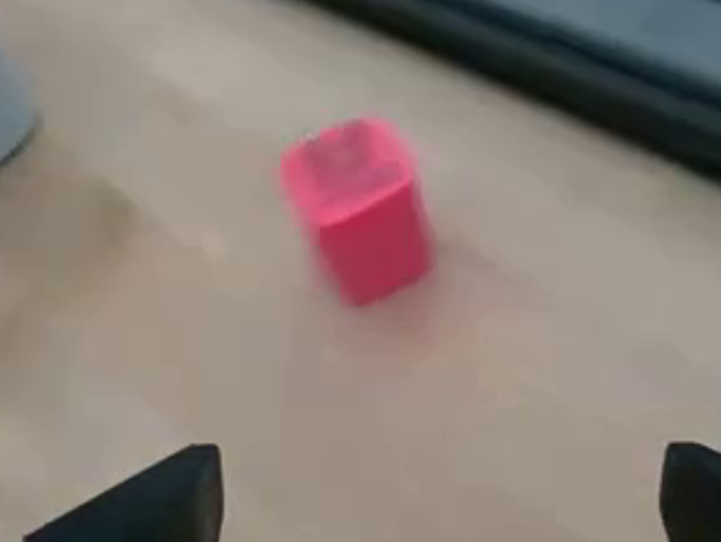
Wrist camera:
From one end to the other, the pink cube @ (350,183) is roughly fifty millimetres.
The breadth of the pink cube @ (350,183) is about thirty-two millimetres.
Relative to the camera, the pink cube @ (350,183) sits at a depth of two hundred twenty millimetres.
